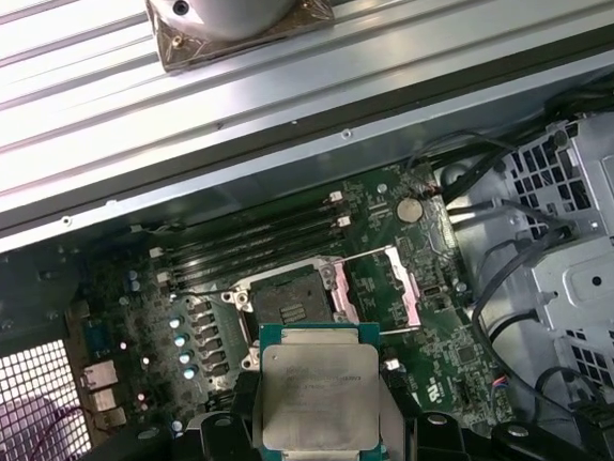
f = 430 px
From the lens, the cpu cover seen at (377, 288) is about 13.5 inches away.
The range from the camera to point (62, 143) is 14.5 inches.
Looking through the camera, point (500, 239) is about 14.1 inches away.
